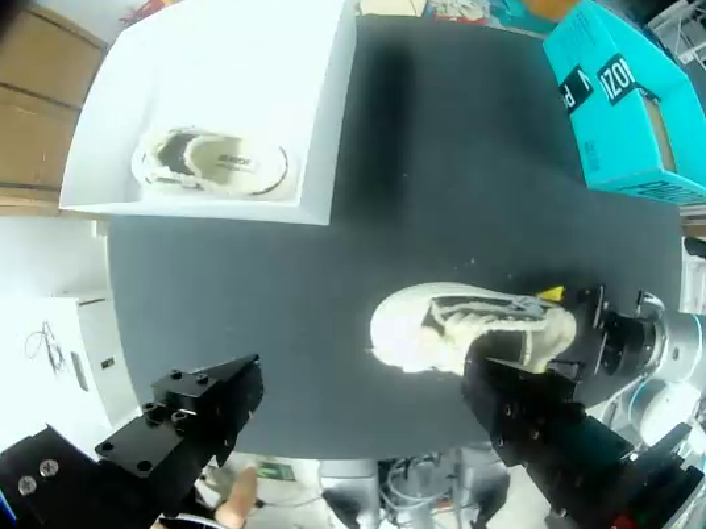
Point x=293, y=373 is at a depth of 34.2 cm.
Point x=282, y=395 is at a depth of 34.5 cm.
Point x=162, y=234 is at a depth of 34.3 cm.
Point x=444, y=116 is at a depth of 31.4 cm.
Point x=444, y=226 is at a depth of 32.2 cm.
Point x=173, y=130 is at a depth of 26.0 cm.
